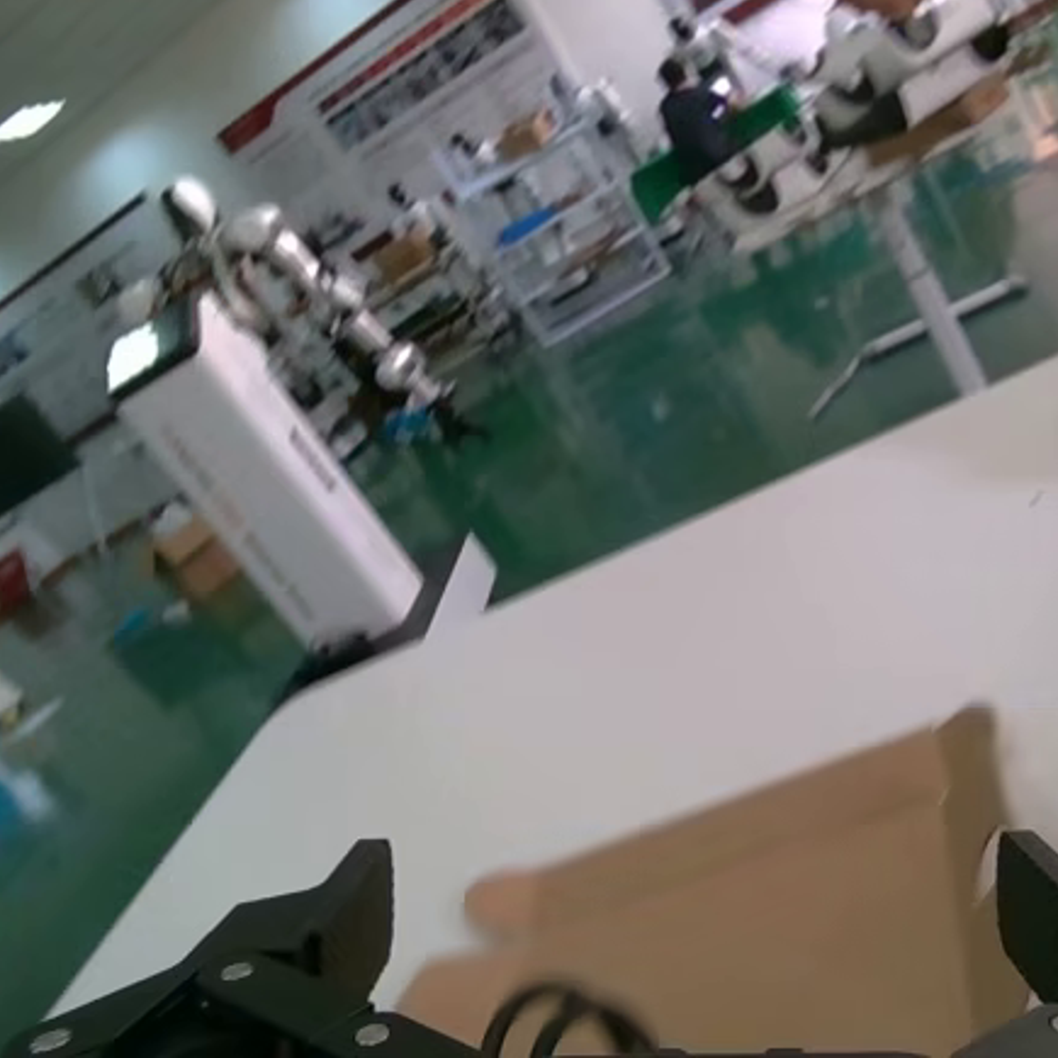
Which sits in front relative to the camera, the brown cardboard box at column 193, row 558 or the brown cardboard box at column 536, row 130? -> The brown cardboard box at column 193, row 558 is closer to the camera.
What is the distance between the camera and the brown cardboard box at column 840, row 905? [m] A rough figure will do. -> I'd say 0.41 m.
